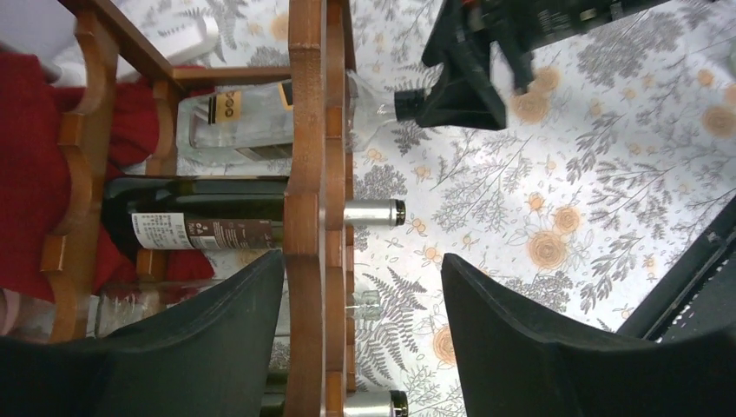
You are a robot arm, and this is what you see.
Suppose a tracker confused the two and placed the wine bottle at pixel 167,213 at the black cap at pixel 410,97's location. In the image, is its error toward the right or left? Right
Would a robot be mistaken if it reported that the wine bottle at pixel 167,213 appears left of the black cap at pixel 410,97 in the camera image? No
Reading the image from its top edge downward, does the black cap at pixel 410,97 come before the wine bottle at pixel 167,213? Yes
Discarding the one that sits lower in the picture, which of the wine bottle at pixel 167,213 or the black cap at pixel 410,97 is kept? The black cap
